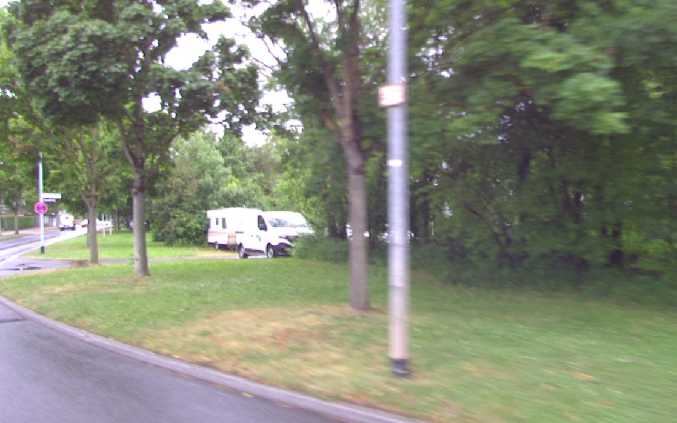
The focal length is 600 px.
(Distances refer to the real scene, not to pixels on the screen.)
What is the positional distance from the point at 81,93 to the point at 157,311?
5947mm

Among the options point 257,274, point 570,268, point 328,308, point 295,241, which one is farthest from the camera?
point 295,241

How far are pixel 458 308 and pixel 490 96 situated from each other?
3173 millimetres

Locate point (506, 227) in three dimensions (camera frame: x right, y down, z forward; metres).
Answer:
(3.84, 0.36, 13.62)

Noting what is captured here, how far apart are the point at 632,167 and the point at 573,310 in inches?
149

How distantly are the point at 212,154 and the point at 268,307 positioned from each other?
1232 inches

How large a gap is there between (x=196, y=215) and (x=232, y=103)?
2484 cm

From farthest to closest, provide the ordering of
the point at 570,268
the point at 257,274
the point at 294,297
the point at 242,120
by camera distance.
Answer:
the point at 242,120
the point at 257,274
the point at 570,268
the point at 294,297

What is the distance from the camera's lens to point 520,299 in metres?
10.2

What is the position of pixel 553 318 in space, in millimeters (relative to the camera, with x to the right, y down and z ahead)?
(3029, 1459, 8370)

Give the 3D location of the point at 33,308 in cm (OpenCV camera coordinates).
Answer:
(-571, 178, 1154)

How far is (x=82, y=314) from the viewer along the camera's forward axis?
1006 centimetres

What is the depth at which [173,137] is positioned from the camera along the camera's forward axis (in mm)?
17979

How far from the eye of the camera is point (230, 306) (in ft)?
32.3

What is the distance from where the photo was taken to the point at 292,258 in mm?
19484

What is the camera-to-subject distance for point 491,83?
7911 millimetres

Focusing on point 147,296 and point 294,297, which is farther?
point 147,296

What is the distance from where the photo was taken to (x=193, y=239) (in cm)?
3769

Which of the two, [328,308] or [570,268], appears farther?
[570,268]

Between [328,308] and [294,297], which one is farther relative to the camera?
[294,297]

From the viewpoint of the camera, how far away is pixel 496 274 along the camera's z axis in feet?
41.3

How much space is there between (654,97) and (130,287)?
10702 millimetres

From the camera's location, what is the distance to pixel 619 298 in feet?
32.9
